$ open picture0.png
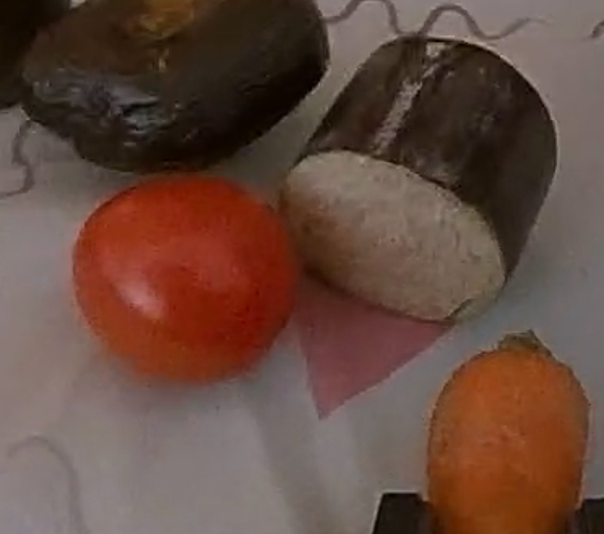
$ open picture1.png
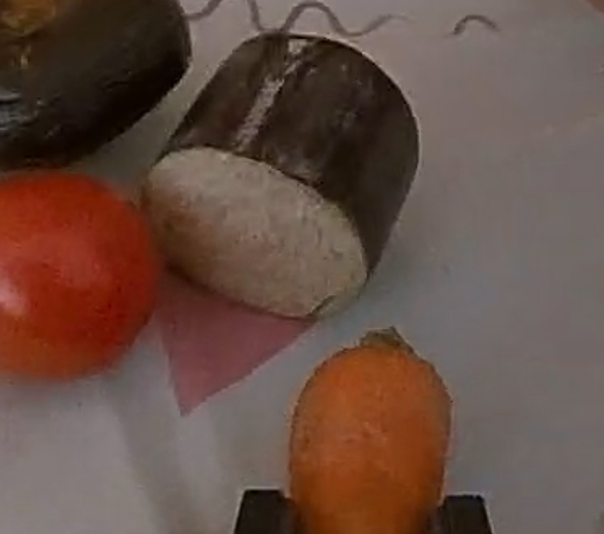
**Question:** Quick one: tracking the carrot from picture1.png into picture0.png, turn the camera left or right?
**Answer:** right

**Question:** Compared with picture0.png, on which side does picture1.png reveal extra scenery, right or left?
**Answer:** right

